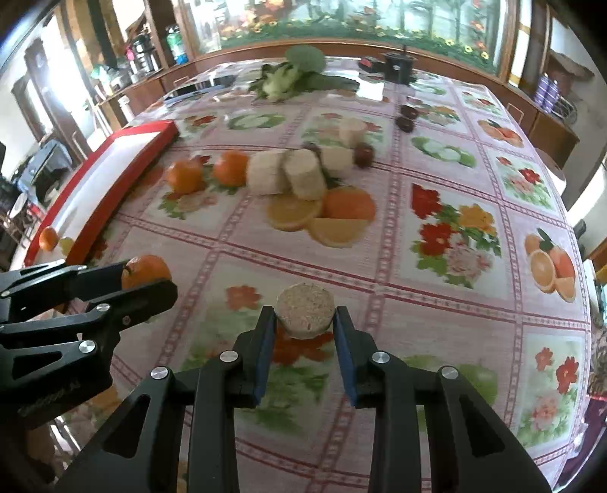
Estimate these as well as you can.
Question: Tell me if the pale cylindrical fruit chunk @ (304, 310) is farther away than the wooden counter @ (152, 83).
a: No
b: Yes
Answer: a

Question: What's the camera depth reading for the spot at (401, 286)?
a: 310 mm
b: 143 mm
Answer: b

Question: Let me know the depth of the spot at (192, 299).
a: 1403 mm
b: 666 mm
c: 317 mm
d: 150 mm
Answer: d

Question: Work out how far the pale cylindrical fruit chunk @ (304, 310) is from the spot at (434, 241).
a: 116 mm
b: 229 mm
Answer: a

